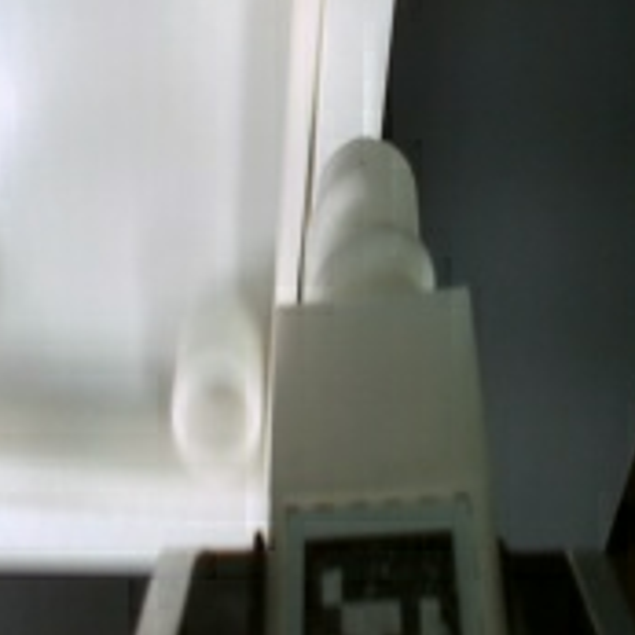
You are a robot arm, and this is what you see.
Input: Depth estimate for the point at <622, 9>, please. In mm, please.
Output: 203 millimetres, roughly.
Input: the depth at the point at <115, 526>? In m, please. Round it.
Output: It's about 0.23 metres away.
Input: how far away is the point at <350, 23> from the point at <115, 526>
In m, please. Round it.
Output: approx 0.14 metres
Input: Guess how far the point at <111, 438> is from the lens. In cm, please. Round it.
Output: Roughly 24 centimetres.
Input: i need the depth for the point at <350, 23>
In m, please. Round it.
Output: I'd say 0.17 metres.
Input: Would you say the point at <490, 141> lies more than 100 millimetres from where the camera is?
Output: Yes.
